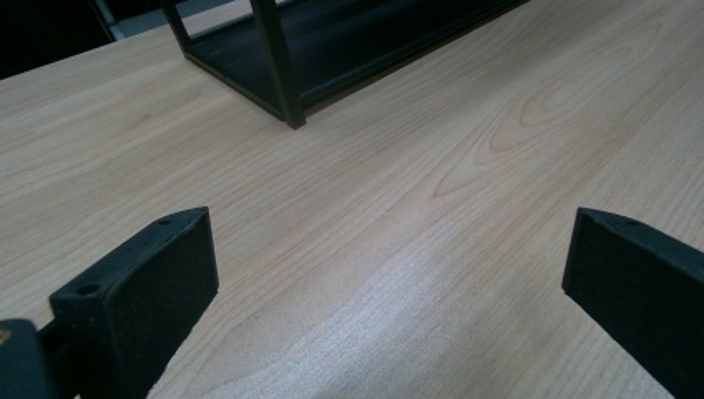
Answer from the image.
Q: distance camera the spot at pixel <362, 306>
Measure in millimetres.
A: 135 millimetres
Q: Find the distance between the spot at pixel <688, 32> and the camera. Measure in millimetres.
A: 257 millimetres
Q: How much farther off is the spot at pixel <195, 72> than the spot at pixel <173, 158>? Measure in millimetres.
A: 94 millimetres
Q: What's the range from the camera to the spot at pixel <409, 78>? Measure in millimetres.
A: 259 millimetres
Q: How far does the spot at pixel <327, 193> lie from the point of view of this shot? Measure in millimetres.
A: 182 millimetres
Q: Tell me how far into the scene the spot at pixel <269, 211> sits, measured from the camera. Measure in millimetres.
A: 178 millimetres
